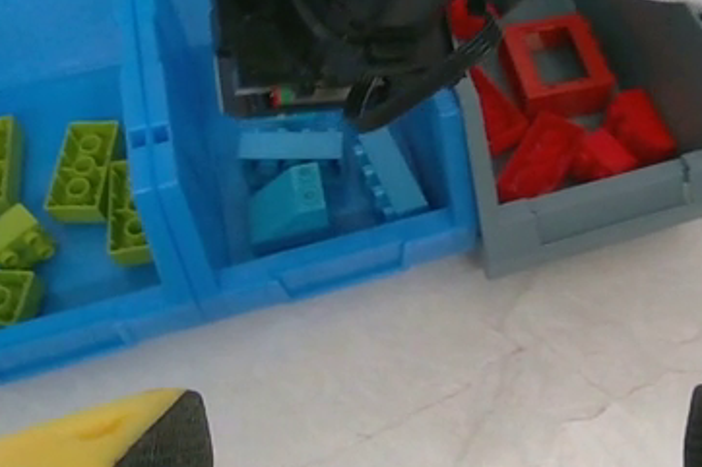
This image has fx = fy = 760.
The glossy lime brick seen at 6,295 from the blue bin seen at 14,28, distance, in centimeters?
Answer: 18 centimeters.
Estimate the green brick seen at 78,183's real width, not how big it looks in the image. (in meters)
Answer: 0.03 meters.
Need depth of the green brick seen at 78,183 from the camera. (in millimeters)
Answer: 459 millimeters.
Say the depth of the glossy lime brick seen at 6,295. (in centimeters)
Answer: 42 centimeters.
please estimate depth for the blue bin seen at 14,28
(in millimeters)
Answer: 485 millimeters.
